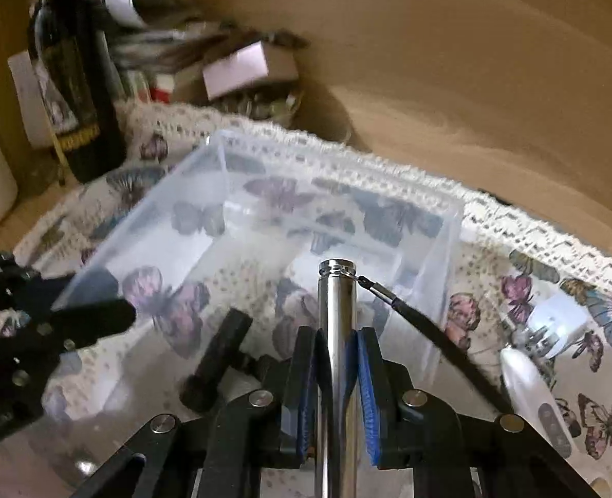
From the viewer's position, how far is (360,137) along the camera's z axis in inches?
13.35

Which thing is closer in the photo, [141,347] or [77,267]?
[141,347]

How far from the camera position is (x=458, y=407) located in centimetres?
15.8

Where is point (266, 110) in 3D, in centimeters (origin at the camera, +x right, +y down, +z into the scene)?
(-3.9, -13.1, 28.0)

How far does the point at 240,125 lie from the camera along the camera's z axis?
266mm

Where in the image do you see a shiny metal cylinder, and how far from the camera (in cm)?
[335, 383], 10.7 cm

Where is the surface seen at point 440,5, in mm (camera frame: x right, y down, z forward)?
(113, -220, 202)

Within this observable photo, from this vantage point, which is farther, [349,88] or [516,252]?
[349,88]

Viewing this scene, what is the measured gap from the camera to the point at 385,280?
21.5 centimetres

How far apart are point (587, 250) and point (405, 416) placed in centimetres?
27.6

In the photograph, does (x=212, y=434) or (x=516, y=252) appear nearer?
(x=212, y=434)

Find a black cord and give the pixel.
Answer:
(438, 337)

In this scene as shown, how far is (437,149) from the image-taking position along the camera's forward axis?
0.309 meters

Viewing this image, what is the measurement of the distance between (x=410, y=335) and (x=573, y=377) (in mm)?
142

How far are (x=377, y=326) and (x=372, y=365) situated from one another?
0.103 metres

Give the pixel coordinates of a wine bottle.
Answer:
(68,73)

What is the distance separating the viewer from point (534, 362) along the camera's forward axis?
0.172 meters

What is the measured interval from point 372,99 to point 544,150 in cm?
18.9

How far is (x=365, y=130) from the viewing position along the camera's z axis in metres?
0.332

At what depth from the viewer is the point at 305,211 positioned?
251mm
